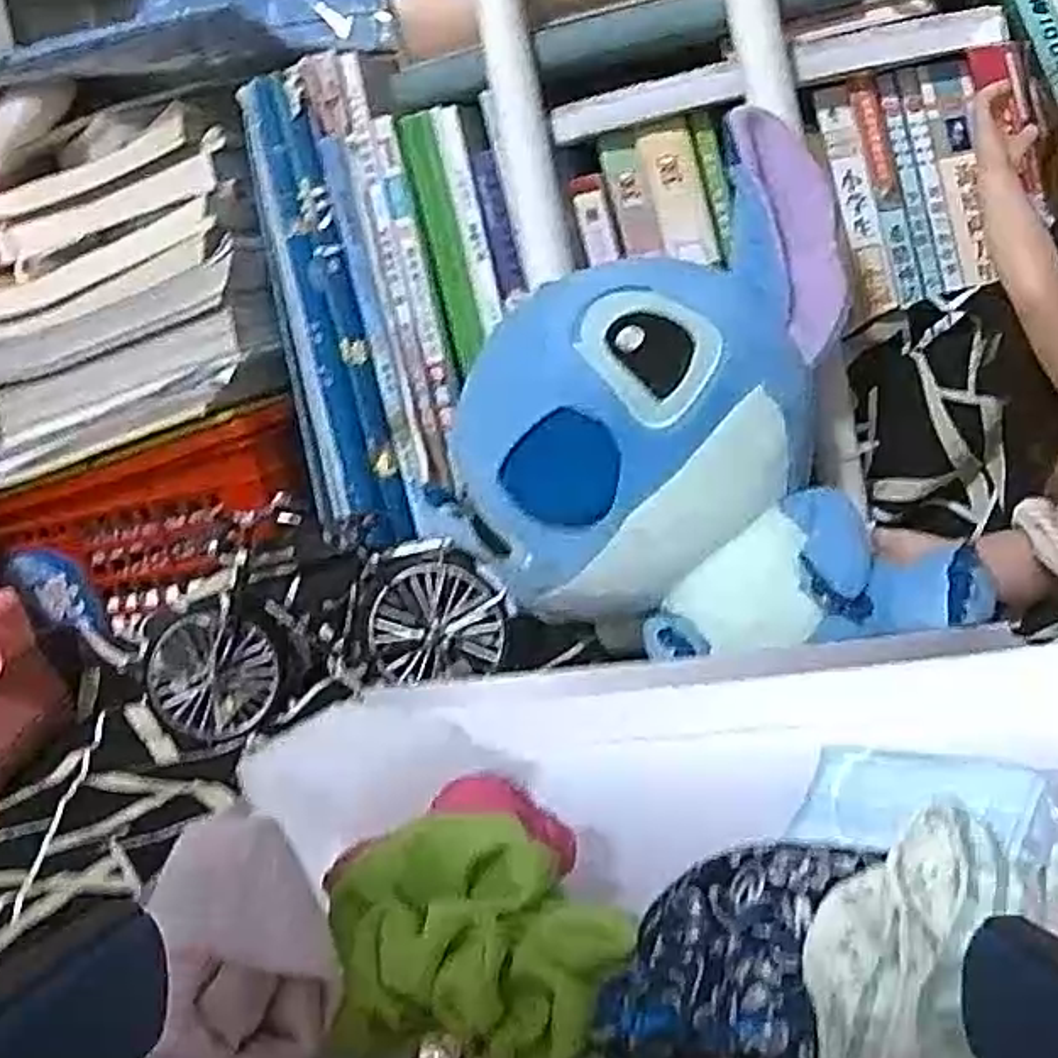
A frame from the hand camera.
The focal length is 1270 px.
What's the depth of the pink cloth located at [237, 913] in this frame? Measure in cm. 30.0 centimetres
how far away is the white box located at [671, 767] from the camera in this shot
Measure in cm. 43.3 centimetres
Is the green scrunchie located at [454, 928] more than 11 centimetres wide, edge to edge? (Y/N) N
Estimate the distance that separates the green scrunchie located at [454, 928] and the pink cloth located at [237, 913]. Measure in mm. 55 millimetres
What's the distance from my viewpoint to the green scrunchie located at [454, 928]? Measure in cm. 29.8 centimetres
